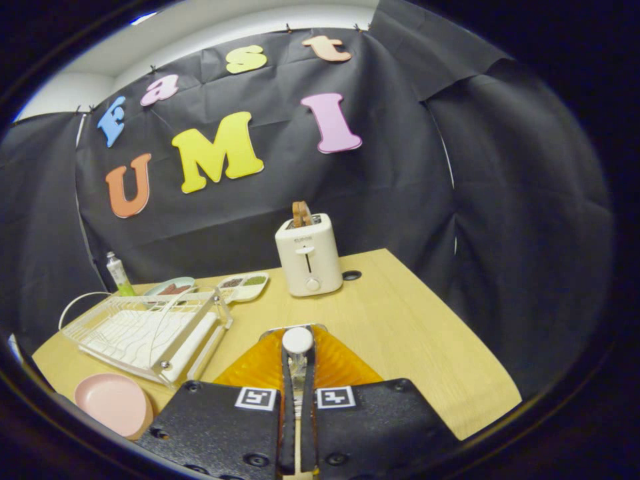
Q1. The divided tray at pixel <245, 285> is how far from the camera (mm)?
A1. 522 mm

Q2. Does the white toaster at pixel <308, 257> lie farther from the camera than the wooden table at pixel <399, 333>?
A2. yes

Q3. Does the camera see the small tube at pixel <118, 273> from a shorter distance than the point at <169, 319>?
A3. no

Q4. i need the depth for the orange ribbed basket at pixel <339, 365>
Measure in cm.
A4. 9.1 cm

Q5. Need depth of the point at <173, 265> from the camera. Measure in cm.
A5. 72.9 cm

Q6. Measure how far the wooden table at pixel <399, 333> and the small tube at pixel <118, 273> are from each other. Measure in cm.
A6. 80.0 cm

